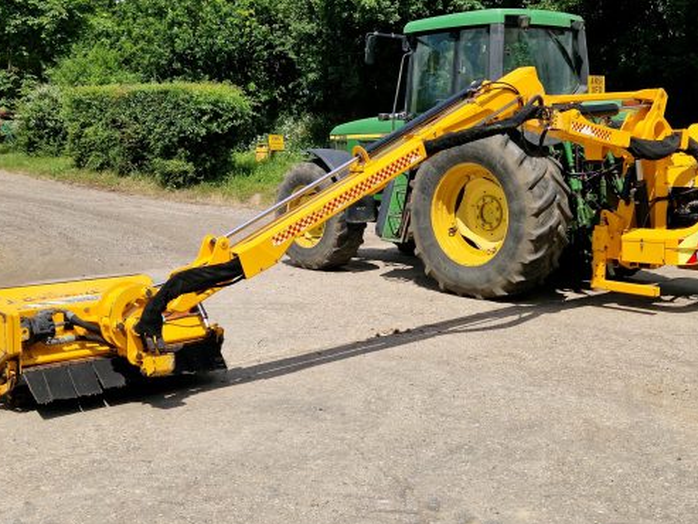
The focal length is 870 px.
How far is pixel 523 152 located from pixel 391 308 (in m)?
1.81

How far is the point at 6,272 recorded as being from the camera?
10.3 meters

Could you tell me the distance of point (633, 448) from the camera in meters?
4.35

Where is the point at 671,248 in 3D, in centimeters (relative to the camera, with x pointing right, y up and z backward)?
(260, 11, -697)

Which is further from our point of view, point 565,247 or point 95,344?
point 565,247

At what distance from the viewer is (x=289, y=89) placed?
84.6 ft

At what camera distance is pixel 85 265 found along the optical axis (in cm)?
1086

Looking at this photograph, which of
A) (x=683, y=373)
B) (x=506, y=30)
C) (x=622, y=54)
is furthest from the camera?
(x=622, y=54)

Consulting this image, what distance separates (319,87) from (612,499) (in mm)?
20693

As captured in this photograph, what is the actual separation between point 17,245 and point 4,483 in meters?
8.48

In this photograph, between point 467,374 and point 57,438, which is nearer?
point 57,438

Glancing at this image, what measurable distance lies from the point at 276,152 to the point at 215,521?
58.6ft

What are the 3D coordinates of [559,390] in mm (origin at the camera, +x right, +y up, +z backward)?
(1296, -787, -5323)

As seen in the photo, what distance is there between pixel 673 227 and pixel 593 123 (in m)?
1.34

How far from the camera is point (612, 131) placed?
701 cm

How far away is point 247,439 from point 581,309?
3939 mm

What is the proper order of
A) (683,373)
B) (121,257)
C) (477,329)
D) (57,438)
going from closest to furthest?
(57,438), (683,373), (477,329), (121,257)

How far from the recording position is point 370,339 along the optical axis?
6.77 m

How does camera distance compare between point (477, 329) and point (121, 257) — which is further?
point (121, 257)

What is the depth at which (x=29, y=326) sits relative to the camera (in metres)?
4.97

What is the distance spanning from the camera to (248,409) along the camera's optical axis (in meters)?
5.11

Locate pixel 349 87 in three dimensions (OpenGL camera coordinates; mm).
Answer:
(2, 4491, -22430)

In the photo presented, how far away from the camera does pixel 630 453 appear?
4281 millimetres
